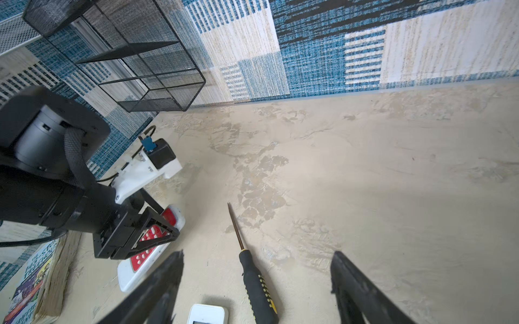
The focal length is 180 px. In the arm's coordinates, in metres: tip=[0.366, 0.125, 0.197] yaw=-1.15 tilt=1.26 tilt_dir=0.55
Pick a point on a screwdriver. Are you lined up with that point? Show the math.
Screwdriver: pixel (262, 304)
Where the gripper would land, going straight down: (309, 310)
Offset right in the image ~ -0.049 m
Offset up in the image ~ 0.005 m
Image right, in the arm's axes = (cos(yaw), sin(yaw)) = (cos(-1.15), sin(-1.15)) = (0.408, -0.913)
Image up, in the arm's axes = (-sin(yaw), cos(yaw)) = (0.913, 0.408)
Move = offset right * image right + offset up * image up = -0.049 * (0.408, -0.913) + 0.005 * (0.913, 0.408) = (-0.015, 0.047) m
Goal = tip + move = (0.366, 0.125) + (-0.015, 0.047) = (0.351, 0.172) m
Length of the move = sqrt((-0.015)**2 + 0.047**2) = 0.049 m
Lined up (within 0.02 m)? 0.049 >= 0.02, so no
